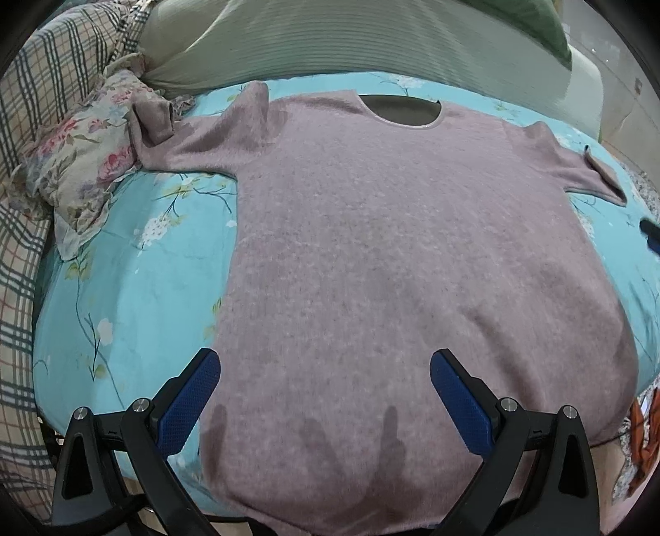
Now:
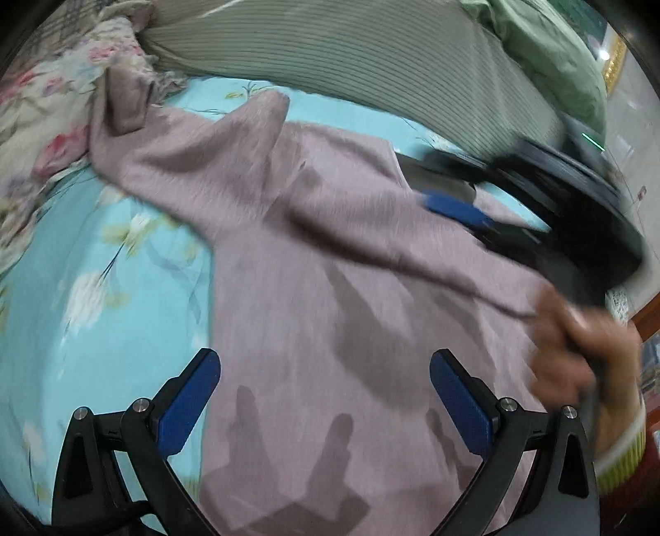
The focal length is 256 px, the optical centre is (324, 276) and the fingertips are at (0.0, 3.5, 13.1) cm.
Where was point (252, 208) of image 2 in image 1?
[258, 151]
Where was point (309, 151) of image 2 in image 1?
[293, 114]
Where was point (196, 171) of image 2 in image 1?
[218, 145]
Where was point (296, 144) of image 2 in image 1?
[283, 112]
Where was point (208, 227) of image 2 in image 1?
[232, 168]
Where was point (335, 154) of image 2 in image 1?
[312, 110]
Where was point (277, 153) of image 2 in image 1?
[272, 122]
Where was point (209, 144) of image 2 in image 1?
[222, 126]
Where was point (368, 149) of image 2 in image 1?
[336, 99]
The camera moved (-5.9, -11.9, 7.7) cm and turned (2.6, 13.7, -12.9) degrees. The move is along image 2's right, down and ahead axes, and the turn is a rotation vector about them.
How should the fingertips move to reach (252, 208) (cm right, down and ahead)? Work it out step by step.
Match in image 1: (258, 151)
Lens distortion: too large to triangulate
Depth ≈ 21.3 cm
Right of the camera ≈ -6.3 cm
Down from the camera ≈ -6.0 cm
From the fingertips = (right, down, depth) - fingertips = (-6.3, -6.0, 21.3) - (0.0, 3.5, 13.1) = (-6.3, -9.5, 8.2) cm
Is that point where the fingertips would close? no
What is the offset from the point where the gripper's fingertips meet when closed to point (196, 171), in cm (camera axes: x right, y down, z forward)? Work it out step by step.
Match in image 1: (218, 145)
Lens distortion: too large to triangulate
Depth ≈ 21.3 cm
Right of the camera ≈ -12.5 cm
Down from the camera ≈ -10.3 cm
From the fingertips = (right, down, depth) - fingertips = (-12.5, -10.3, 21.3) - (0.0, 3.5, 13.1) = (-12.5, -13.8, 8.2) cm
Is that point where the fingertips would close? no
